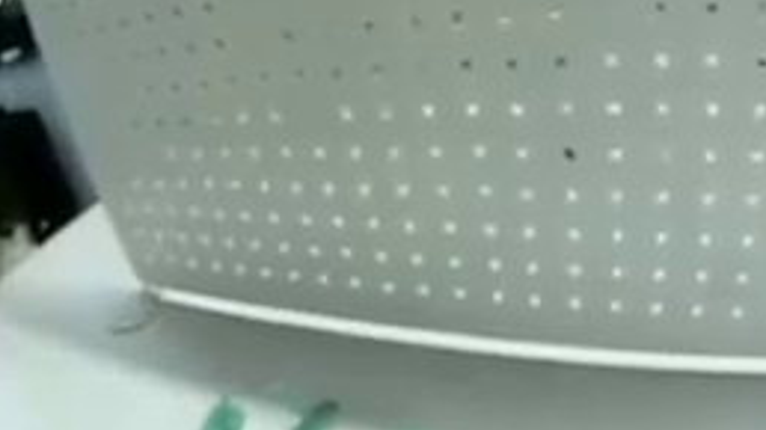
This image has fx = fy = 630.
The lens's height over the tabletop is 30 centimeters.
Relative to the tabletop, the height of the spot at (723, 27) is 22 centimeters.
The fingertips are 20 centimeters off the tabletop.
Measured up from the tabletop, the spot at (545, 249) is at 9 centimeters.
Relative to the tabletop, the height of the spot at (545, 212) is 12 centimeters.
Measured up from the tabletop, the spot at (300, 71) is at 21 centimeters.
